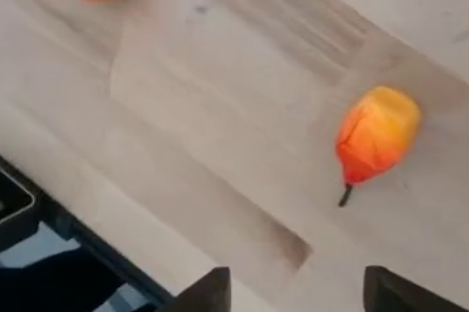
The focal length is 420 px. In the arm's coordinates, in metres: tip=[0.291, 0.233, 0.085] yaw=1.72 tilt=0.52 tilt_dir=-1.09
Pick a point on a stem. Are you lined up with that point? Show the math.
Stem: pixel (346, 195)
Spot straight below the gripper: (363, 188)
Offset right in the picture ≈ -0.010 m
Offset up in the picture ≈ -0.012 m
Picture right, in the arm's axes = (cos(yaw), sin(yaw)) = (cos(1.72), sin(1.72)) = (-0.149, 0.989)
Picture up, in the arm's axes = (-sin(yaw), cos(yaw)) = (-0.989, -0.149)
Move = offset right * picture right + offset up * picture up = -0.010 * (-0.149, 0.989) + (-0.012) * (-0.989, -0.149) = (0.013, -0.008) m
Goal = tip + move = (0.291, 0.233) + (0.013, -0.008) = (0.304, 0.225) m
Distance to move = sqrt(0.013^2 + (-0.008)^2) = 0.015 m
Lined up (within 0.02 m)? 0.015 < 0.02, so yes
